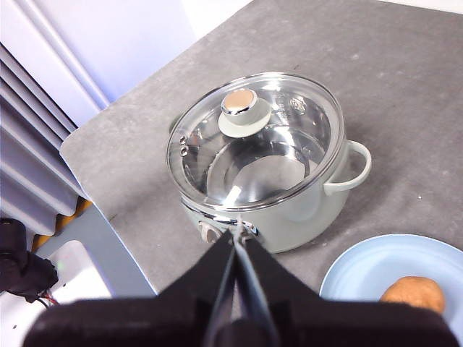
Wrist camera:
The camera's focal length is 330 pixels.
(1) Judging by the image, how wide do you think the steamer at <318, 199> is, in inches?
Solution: Looks like 9.0 in.
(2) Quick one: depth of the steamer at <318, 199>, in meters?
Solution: 0.380 m.
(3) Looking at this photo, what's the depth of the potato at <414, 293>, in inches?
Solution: Close to 13.2 in.
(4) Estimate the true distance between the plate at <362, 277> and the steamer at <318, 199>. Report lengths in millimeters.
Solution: ~117 mm
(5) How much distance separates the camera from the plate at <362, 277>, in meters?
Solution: Roughly 0.403 m from the viewpoint.
